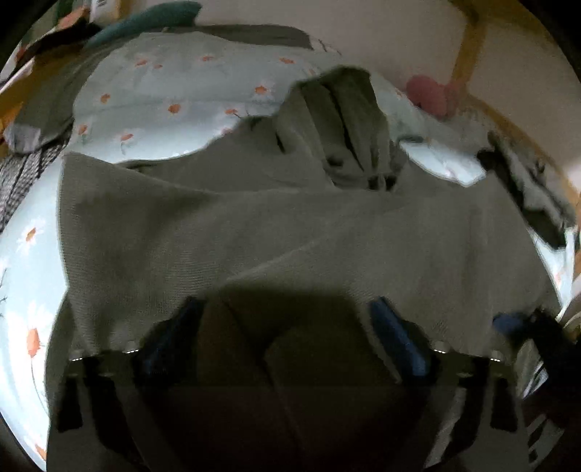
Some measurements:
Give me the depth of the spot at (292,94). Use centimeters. about 25 cm
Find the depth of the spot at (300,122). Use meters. about 0.23 m
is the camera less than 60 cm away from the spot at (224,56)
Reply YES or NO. YES
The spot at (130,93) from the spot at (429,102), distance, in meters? about 1.08 m
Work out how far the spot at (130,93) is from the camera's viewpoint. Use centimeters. about 24 cm
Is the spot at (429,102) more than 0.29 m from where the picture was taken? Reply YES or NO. YES
